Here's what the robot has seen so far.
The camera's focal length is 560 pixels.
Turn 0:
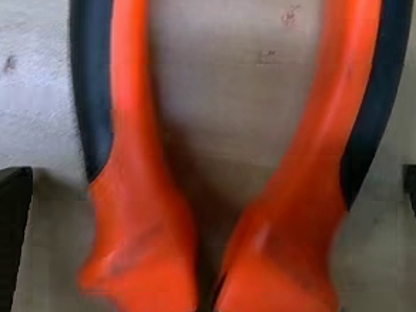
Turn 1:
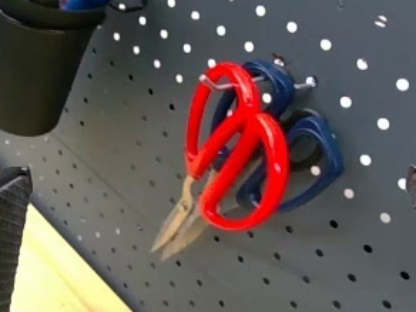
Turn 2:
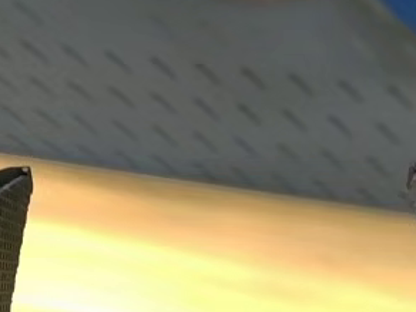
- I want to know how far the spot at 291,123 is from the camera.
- 31.4 cm
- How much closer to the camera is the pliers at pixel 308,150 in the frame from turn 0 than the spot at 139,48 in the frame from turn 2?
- 20.9 cm
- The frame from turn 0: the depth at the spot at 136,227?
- 8.9 cm
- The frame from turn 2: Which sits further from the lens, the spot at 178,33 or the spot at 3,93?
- The spot at 3,93
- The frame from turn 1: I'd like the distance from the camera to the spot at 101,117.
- 47.6 cm
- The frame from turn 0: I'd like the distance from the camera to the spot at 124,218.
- 8.9 cm
